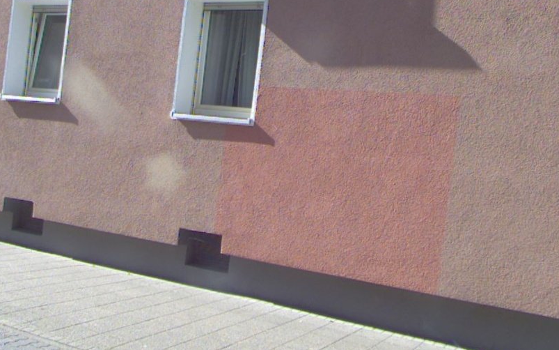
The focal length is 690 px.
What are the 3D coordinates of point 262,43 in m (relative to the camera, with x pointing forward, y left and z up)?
(7.39, 0.19, 1.35)

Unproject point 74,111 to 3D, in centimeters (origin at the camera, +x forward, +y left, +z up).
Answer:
(853, 259, 77)

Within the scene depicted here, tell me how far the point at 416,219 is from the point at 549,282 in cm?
126

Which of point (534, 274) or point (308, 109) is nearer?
point (534, 274)

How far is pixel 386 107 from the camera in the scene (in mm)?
6762

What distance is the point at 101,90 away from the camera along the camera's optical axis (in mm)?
8341

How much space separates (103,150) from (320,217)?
2955mm

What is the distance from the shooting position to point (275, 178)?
7238mm

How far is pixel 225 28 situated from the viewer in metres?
8.45

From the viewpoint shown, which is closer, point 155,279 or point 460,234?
point 460,234

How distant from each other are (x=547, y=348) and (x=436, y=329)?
968mm

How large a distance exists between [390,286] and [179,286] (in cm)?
249

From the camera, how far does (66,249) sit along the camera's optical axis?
28.6 ft

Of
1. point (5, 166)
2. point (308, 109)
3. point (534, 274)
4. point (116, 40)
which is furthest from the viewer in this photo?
point (5, 166)

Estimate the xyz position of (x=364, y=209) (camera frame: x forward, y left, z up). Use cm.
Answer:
(681, -83, -33)

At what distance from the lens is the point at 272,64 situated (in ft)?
24.0

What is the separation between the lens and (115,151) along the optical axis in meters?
8.17

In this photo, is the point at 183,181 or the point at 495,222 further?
the point at 183,181

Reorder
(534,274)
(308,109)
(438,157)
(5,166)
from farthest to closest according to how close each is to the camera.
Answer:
(5,166), (308,109), (438,157), (534,274)

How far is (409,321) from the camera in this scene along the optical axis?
6726mm

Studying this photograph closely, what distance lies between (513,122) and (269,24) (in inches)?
107

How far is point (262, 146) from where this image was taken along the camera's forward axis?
24.1 feet

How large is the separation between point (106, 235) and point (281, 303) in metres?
2.51
